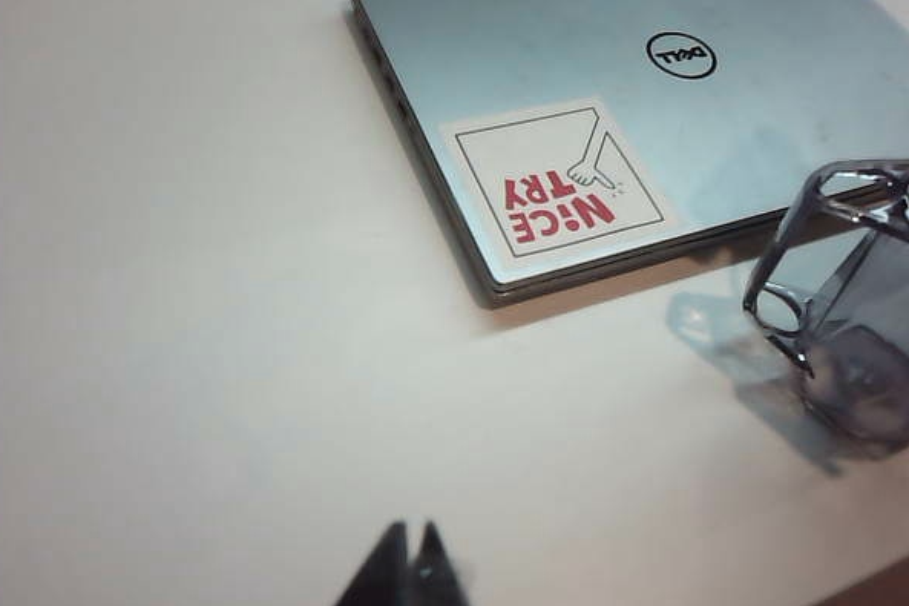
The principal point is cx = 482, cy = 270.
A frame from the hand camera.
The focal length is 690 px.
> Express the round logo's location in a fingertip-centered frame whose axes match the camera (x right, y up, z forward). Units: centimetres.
(12.2, 16.0, 30.0)
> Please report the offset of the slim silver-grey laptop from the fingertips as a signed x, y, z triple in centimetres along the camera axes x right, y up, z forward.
(8.0, 12.3, 26.8)
